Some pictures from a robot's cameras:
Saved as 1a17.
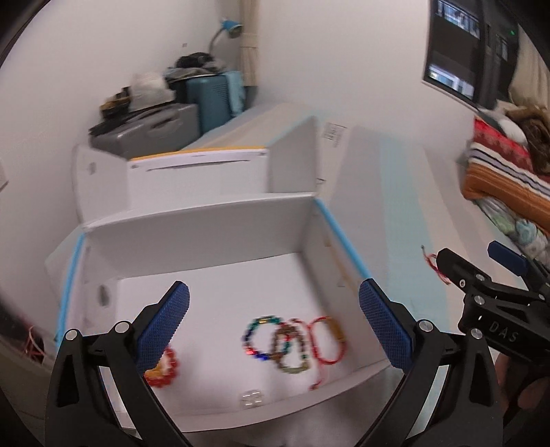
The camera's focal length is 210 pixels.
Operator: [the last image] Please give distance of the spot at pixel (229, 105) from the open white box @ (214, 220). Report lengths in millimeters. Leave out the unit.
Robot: 964
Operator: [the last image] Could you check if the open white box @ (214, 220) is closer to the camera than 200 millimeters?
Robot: no
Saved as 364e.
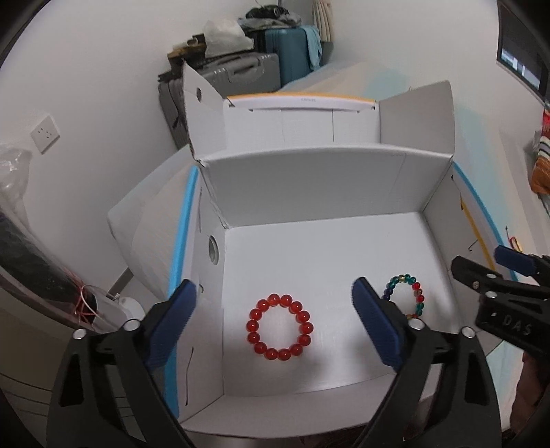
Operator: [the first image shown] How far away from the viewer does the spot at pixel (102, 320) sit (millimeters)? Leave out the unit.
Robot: 198
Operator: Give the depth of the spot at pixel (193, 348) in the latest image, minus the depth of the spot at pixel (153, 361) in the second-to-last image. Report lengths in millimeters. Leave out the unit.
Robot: 75
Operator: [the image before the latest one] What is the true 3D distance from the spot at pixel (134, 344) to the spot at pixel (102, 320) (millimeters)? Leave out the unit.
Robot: 246
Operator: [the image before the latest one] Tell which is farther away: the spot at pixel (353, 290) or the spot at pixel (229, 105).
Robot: spot at pixel (229, 105)
